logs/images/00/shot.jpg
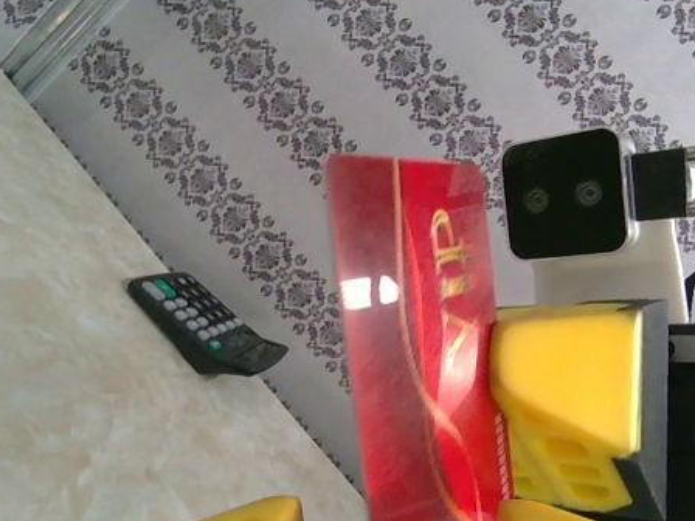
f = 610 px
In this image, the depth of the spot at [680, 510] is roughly 0.157 metres.
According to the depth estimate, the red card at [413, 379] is 0.100 metres from the camera.
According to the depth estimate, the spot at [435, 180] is 0.111 metres from the camera.
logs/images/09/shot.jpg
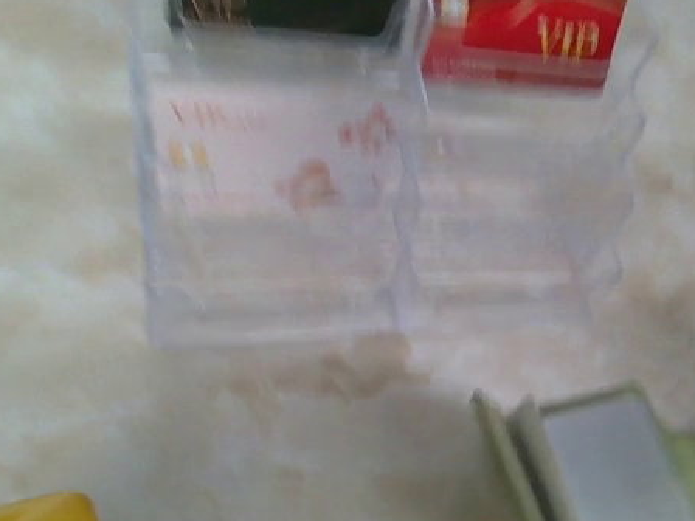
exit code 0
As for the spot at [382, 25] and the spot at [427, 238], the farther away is the spot at [427, 238].
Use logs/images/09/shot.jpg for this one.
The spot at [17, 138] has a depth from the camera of 0.268 metres.
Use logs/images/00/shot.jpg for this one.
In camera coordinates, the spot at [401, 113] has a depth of 0.700 metres.
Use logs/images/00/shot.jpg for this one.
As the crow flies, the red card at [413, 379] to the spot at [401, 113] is 0.629 metres.
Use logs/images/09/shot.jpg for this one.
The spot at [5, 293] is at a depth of 0.233 metres.
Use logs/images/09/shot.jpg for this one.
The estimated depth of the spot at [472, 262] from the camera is 0.287 metres.
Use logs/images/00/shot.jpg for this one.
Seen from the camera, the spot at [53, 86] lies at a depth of 0.780 metres.
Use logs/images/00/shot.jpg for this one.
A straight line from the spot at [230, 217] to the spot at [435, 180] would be 0.650 metres long.
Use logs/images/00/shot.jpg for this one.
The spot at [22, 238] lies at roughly 0.502 metres from the camera.
